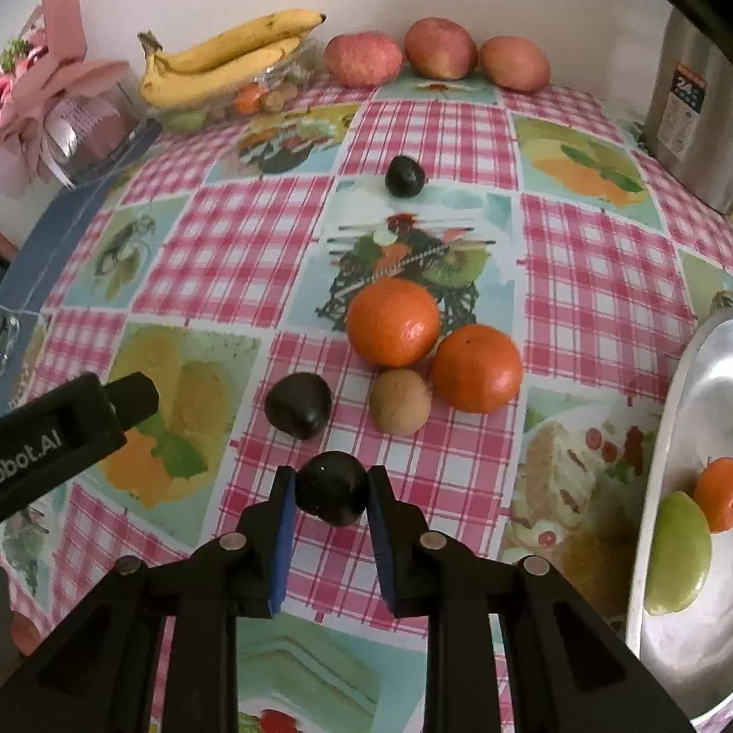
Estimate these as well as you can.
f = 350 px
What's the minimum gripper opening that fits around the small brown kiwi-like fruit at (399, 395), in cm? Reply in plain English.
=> The width of the small brown kiwi-like fruit at (399, 395) is 2.4cm.
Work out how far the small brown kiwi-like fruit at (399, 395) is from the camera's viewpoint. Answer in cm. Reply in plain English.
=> Seen from the camera, the small brown kiwi-like fruit at (399, 395) lies at a depth of 12.9cm.
